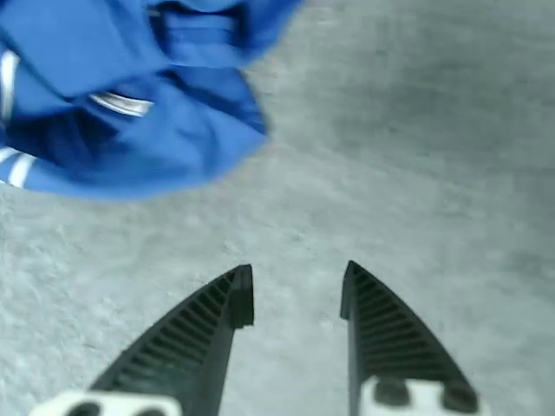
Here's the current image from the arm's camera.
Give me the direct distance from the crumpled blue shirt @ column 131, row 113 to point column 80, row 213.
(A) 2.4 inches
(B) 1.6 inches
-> A
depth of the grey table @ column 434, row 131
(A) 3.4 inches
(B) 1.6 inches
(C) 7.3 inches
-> C
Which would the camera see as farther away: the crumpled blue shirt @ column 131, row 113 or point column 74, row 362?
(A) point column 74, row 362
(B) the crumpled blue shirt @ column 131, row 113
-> A
